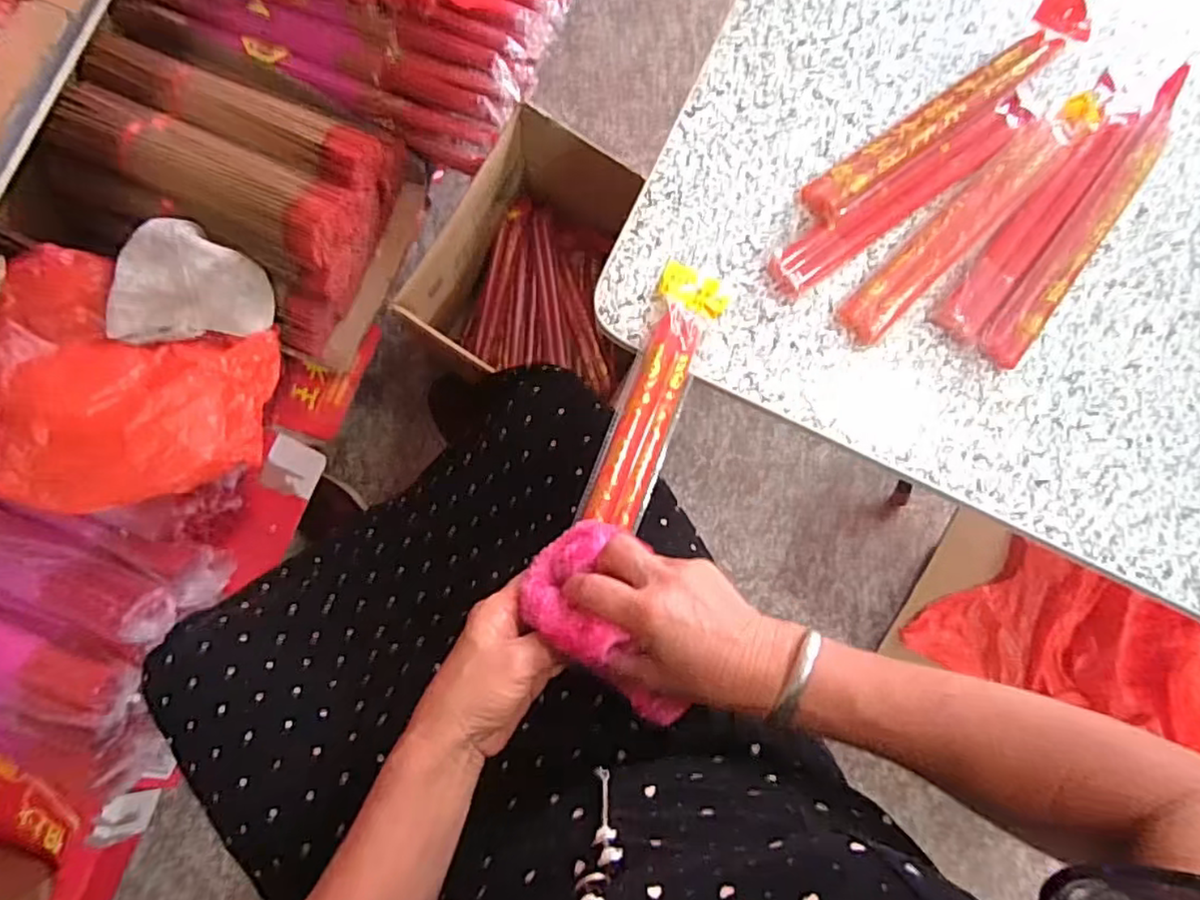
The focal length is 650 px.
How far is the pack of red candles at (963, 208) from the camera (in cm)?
52.0
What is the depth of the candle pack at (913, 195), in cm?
51.9
